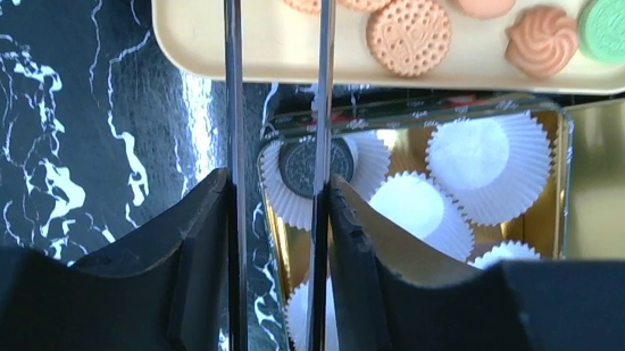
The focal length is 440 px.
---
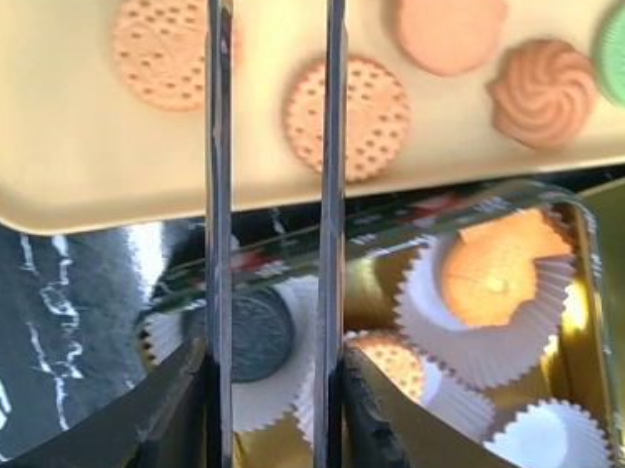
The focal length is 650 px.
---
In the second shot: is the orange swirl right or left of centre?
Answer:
Right
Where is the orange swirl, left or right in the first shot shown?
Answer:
Right
